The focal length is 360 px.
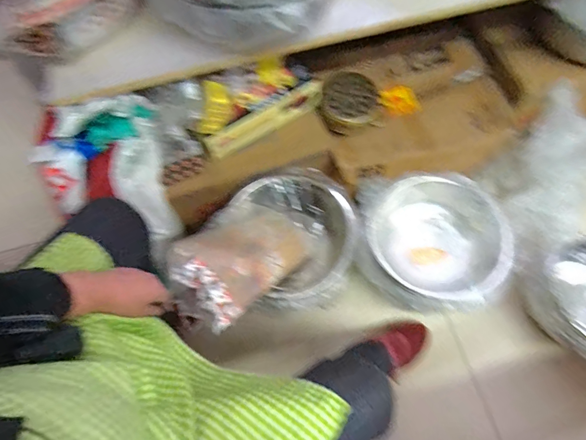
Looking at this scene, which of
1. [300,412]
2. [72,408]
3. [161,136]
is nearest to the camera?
[72,408]

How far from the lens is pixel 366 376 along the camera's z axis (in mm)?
501

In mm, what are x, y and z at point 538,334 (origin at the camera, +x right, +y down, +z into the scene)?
(603, 282, 877)

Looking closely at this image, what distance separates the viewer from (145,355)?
0.483 m

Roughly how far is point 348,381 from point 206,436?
0.674 ft

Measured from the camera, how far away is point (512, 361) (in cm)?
87.3

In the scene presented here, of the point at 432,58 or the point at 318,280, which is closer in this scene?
the point at 318,280

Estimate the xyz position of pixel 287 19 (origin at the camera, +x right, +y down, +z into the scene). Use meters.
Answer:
(-0.009, -0.317, 0.564)

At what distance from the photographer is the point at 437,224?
0.914 m

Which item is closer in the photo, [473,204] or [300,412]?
[300,412]

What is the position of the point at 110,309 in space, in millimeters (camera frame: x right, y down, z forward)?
(-244, 120, 478)

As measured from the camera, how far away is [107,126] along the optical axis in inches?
26.69

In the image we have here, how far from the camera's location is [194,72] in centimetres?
65.4

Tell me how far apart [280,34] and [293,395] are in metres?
0.548

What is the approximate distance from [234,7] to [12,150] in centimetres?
109.4

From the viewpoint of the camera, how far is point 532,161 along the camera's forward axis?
91.8 centimetres

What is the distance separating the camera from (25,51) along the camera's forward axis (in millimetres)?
541

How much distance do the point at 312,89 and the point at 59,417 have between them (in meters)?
0.753

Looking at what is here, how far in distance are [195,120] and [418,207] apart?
1.912 ft

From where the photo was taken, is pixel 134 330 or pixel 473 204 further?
pixel 473 204

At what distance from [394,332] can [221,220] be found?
47.8 centimetres

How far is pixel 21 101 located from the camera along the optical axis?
1.132 metres

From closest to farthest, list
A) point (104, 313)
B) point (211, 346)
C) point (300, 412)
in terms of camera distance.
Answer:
point (300, 412) < point (104, 313) < point (211, 346)
